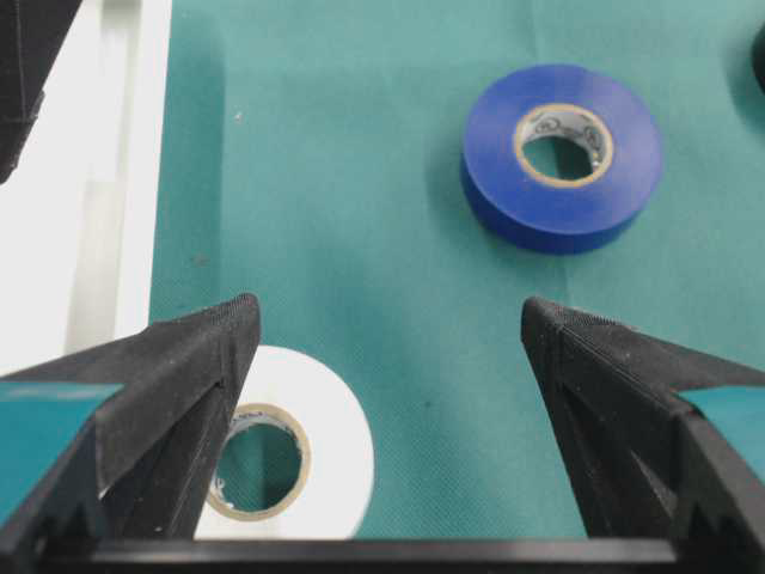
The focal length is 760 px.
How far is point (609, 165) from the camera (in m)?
0.281
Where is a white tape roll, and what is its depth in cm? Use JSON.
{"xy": [291, 391], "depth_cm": 24.8}
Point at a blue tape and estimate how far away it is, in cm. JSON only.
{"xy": [545, 214], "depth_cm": 27.3}
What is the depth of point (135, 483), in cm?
13.0
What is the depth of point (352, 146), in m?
0.305
